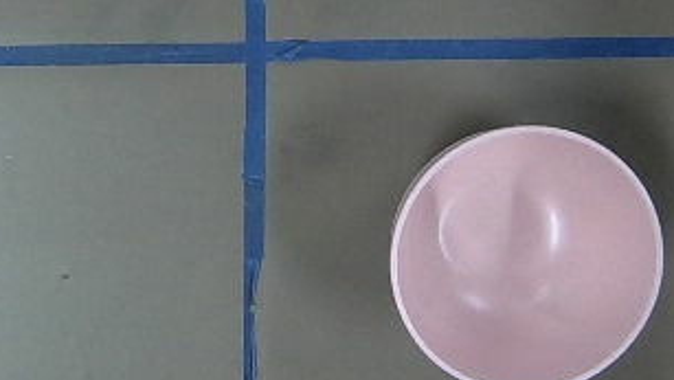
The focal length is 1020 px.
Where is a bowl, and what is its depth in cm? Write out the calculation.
Pixel: (530, 242)
Edge pixels: (391, 260), (661, 260)
Size in the image = 661 - 391 = 270 px
Real size ≈ 11.8 cm
Distance from the camera = focal length × real size / size in the image = 1020 × 11.8 / 270 = 44.6 cm
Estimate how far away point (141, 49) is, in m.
0.484
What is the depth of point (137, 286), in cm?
49.4
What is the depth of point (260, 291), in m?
0.497
